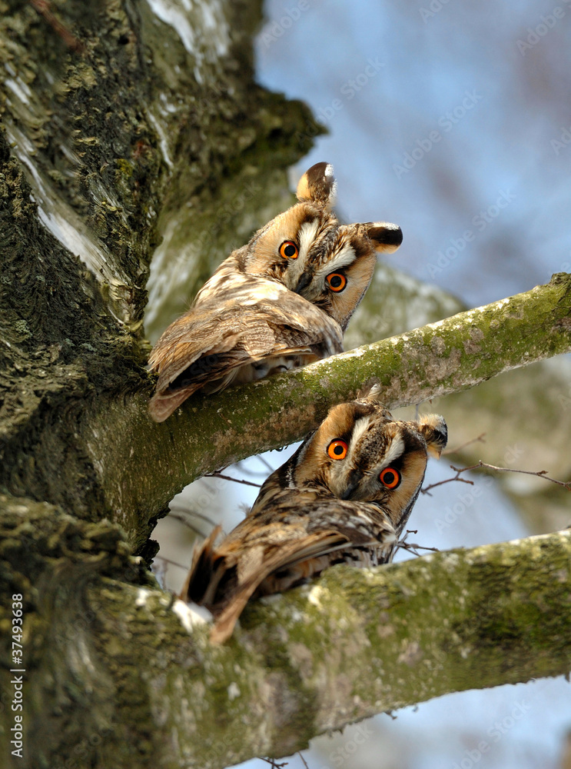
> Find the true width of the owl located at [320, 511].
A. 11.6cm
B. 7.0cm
A
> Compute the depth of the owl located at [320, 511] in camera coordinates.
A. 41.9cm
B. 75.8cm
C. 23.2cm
B
